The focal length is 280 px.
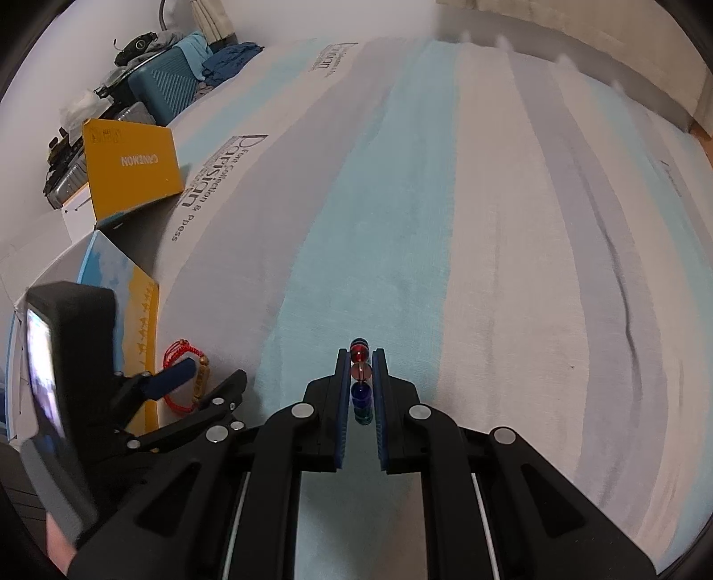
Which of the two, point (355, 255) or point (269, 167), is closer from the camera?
point (355, 255)

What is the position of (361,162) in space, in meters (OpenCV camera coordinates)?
(-0.004, -0.170, 0.336)

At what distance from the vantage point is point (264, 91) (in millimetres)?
552

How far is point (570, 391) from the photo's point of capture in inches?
6.85

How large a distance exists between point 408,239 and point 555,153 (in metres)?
0.33

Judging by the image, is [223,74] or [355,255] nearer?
[355,255]

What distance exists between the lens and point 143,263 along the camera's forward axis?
0.29m

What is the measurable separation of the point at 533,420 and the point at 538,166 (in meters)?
0.34

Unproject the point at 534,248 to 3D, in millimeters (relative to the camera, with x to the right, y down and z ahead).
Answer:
(178, -45, 246)

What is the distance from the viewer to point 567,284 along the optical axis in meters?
0.22

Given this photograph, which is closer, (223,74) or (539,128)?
(539,128)

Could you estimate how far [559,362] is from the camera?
187 millimetres

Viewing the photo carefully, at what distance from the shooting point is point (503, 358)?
0.20 meters

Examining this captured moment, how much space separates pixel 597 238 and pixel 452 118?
0.30 metres

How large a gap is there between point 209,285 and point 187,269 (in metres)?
0.05

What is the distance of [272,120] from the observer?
0.45m

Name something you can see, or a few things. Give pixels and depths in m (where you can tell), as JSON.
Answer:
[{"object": "bed", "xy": [490, 223], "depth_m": 0.267}, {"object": "teal suitcase", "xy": [169, 84]}, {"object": "beads", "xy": [361, 379]}]

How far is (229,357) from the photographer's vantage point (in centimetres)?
21.9
